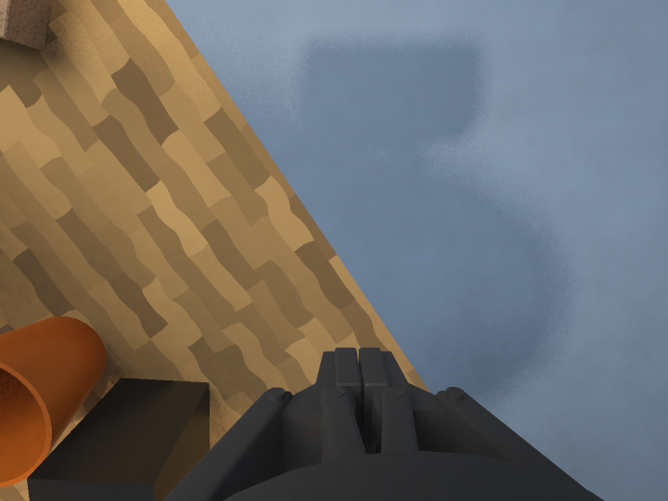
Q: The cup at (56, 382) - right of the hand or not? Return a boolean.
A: False
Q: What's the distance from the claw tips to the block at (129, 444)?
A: Approx. 17.8 cm
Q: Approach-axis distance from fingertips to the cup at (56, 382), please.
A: Approx. 9.9 cm
